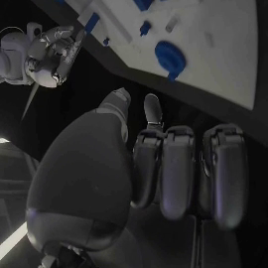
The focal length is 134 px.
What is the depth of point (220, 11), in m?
0.095
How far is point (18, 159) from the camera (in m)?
2.451
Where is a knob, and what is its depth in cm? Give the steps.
Position in the image: (170, 59)
Opposite edges: (159, 41), (180, 72)
Span in the image = sqrt((180 - 159)^2 + (72 - 41)^2) = 37 px
Actual span ≈ 6.1 cm
Depth = focal length * actual span / span in the image = 134 * 6.1 / 37 = 22.1 cm
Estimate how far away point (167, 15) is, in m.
0.153
